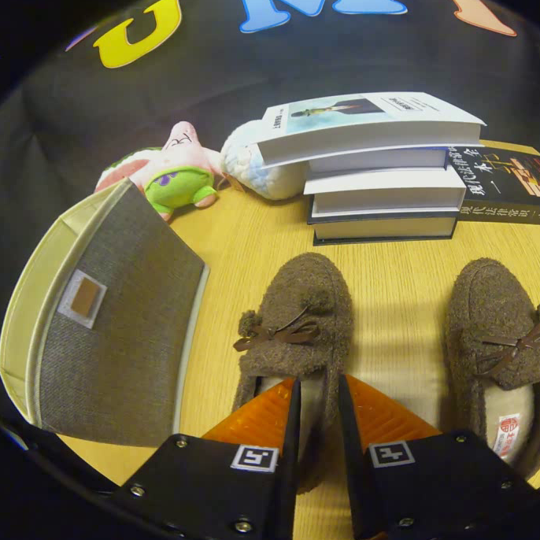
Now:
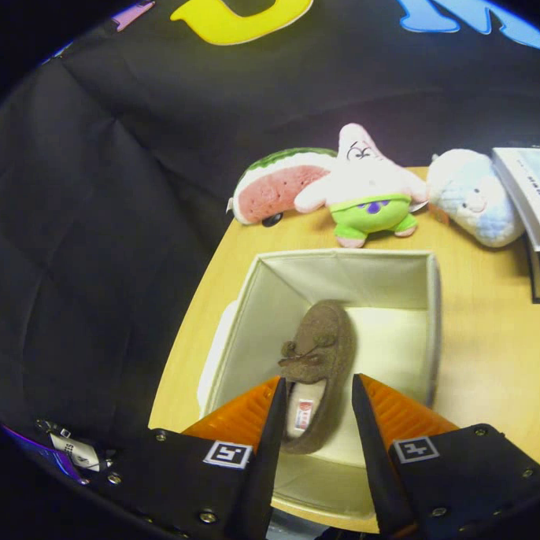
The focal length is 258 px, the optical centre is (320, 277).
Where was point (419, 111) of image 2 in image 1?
[241, 102]
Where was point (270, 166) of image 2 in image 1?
[117, 165]
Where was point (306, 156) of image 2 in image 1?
[141, 153]
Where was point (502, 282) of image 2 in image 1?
[280, 230]
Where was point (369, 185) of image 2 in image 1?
[165, 163]
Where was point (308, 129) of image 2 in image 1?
[154, 133]
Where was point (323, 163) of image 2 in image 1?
[149, 155]
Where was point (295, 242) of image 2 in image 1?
hidden
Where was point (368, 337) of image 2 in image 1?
hidden
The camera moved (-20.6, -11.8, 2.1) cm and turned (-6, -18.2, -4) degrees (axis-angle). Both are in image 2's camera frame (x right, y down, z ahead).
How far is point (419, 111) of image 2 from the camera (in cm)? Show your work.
Same point in image 1: (241, 102)
Lens distortion: too large to triangulate
Depth: about 38.7 cm
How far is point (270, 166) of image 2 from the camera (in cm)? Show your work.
Same point in image 1: (117, 165)
Lens distortion: too large to triangulate
Depth: about 47.6 cm
